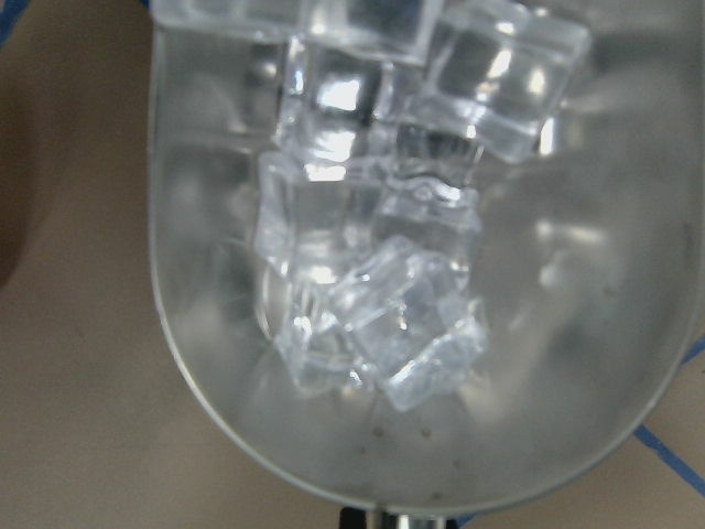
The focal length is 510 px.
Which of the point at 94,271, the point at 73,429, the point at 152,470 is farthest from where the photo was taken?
the point at 152,470

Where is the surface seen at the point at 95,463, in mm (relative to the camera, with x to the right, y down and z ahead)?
(-164, 127, 323)

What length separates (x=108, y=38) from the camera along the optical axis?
0.216m

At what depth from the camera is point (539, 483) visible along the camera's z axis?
0.576ft

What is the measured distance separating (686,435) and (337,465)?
0.313m

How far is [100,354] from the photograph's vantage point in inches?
11.29

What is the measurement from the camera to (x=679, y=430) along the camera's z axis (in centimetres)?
35.8

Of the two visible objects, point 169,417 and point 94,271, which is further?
point 169,417

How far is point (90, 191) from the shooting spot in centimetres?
24.4

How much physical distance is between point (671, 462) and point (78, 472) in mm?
412

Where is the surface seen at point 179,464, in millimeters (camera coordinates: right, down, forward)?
(-113, 131, 330)

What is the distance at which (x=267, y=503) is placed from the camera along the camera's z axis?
1.160 feet

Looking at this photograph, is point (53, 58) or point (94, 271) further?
point (94, 271)

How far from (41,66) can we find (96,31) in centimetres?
2.9

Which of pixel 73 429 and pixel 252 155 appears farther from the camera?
pixel 73 429

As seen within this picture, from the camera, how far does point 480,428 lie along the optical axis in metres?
0.201

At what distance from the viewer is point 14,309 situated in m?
0.269

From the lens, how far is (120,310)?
27.5 cm

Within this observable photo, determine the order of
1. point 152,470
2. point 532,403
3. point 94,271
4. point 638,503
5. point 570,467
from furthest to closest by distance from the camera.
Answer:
1. point 638,503
2. point 152,470
3. point 94,271
4. point 532,403
5. point 570,467

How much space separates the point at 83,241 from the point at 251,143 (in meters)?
0.101

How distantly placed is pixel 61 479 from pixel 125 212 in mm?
197

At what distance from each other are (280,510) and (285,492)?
19 millimetres

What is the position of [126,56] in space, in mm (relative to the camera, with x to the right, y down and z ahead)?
(-98, -89, 219)
